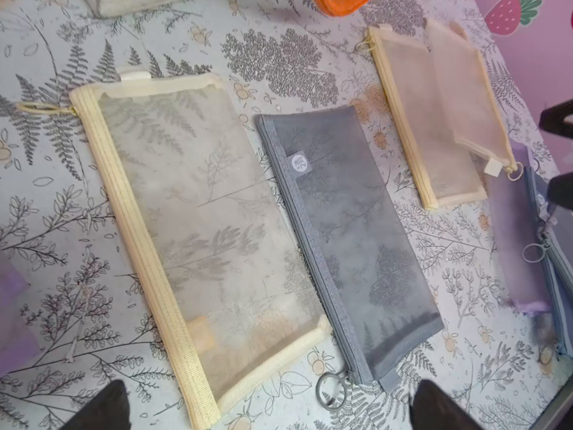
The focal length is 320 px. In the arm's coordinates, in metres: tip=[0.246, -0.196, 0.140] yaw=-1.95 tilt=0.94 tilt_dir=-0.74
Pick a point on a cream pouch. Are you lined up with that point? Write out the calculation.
Cream pouch: pixel (231, 296)
Going straight down, the gripper lands at: (190, 370)
Error right in the image ≈ 0.027 m
Error up in the image ≈ 0.045 m
Image right, in the arm's axes = (cos(yaw), sin(yaw)) = (cos(-1.95), sin(-1.95)) = (-0.370, -0.929)
Image up, in the arm's axes = (-sin(yaw), cos(yaw)) = (0.929, -0.370)
Move = error right × image right + error up × image up = 0.027 × (-0.370, -0.929) + 0.045 × (0.929, -0.370) = (0.032, -0.042) m
New position = tip + move = (0.246, -0.196) + (0.032, -0.042) = (0.278, -0.238) m
Length of the move = √(0.032² + (-0.042)²) = 0.053 m
Lined up (within 0.02 m)? 0.053 ≥ 0.02, so no
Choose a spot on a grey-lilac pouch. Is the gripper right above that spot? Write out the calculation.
Grey-lilac pouch: pixel (360, 256)
Going straight down, the gripper lands at: (190, 370)
Error right in the image ≈ 0.150 m
Error up in the image ≈ 0.087 m
Image right, in the arm's axes = (cos(yaw), sin(yaw)) = (cos(-1.95), sin(-1.95)) = (-0.370, -0.929)
Image up, in the arm's axes = (-sin(yaw), cos(yaw)) = (0.929, -0.370)
Move = error right × image right + error up × image up = 0.150 × (-0.370, -0.929) + 0.087 × (0.929, -0.370) = (0.025, -0.172) m
New position = tip + move = (0.246, -0.196) + (0.025, -0.172) = (0.271, -0.368) m
Length of the move = √(0.025² + (-0.172)²) = 0.174 m
Lined up (within 0.02 m)? 0.174 ≥ 0.02, so no
